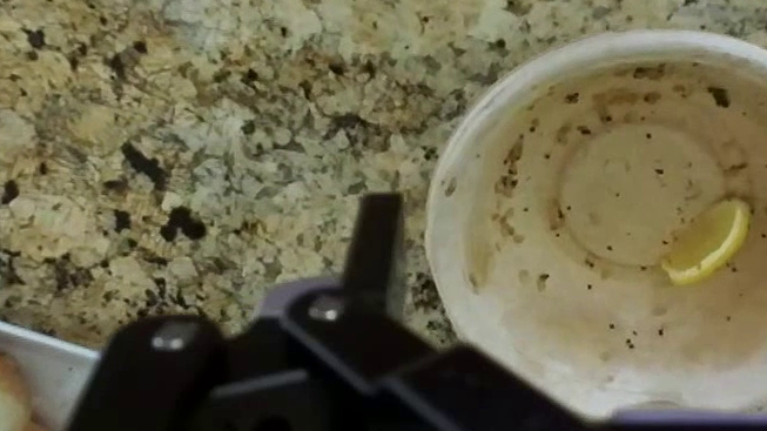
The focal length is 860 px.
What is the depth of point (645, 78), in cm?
39.7
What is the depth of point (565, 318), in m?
0.46
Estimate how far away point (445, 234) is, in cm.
40.7
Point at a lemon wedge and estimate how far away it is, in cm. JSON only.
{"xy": [713, 235], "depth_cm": 43.3}
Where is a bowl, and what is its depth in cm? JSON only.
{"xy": [650, 123], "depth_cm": 42.6}
